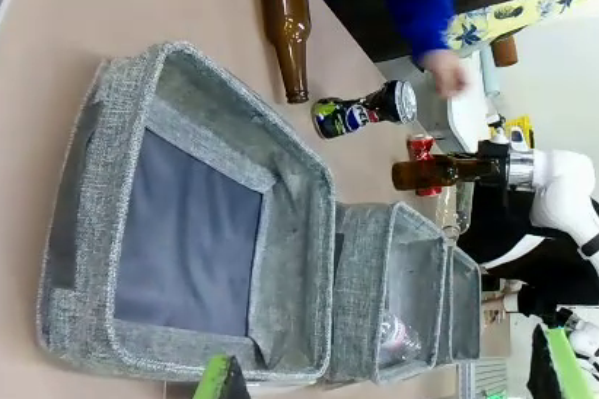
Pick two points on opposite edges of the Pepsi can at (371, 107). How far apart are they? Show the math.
Real span ≈ 13.9 cm
Endpoints: (312, 119), (416, 98)
Span in the image = √((416 − 312)² + (119 − 98)²) = 106 px
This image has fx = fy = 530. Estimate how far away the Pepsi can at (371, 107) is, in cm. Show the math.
Depth = focal length × real span / span in the image = 530 × 13.9 / 106 = 69.5 cm
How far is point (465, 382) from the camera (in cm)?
207.7
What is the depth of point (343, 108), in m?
0.675
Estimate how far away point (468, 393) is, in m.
2.061
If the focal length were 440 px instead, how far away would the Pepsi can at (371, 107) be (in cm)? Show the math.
Depth = focal length × real span / span in the image = 440 × 13.9 / 106 = 57.7 cm
